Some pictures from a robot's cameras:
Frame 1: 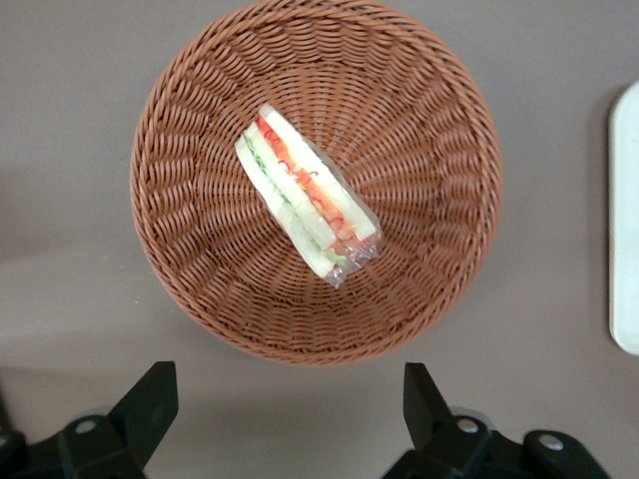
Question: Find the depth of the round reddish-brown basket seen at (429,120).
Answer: 323 millimeters.

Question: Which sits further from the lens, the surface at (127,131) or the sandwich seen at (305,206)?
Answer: The surface at (127,131).

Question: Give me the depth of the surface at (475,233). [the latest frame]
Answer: 308 millimeters.

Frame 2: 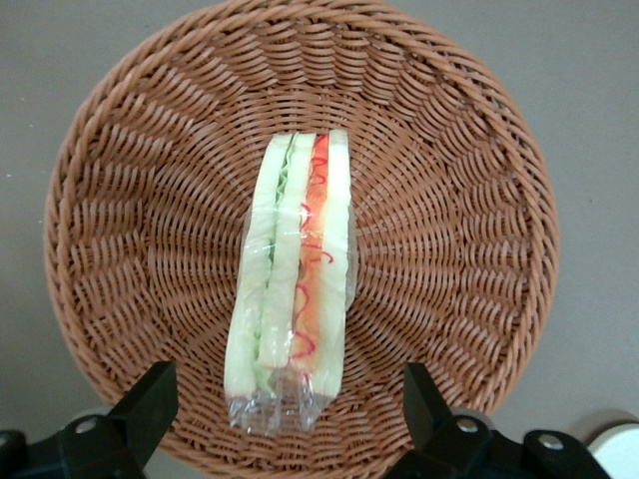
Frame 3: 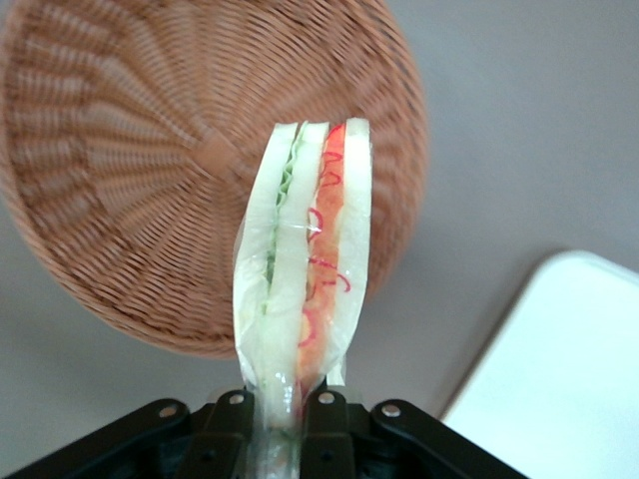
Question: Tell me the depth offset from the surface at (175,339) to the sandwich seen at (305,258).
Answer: -143 millimeters.

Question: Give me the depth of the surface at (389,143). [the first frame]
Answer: 332 millimeters.

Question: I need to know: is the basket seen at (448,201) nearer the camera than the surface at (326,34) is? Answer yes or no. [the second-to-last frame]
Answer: No.

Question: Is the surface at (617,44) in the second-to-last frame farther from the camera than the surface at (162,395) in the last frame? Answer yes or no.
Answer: No.

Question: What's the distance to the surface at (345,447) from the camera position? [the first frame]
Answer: 423 millimeters.

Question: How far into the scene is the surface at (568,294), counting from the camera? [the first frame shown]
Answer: 382 millimeters.

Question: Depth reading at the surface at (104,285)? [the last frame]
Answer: 296 millimeters.

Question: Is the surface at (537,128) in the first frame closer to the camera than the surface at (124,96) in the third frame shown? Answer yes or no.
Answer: No.

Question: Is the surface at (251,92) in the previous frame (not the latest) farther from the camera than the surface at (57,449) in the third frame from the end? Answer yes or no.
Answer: Yes.

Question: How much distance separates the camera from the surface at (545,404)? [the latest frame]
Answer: 347 millimeters.

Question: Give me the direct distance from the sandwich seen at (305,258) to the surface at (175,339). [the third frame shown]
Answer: 189 millimeters.

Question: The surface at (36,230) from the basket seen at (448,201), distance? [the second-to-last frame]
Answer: 285 millimeters.

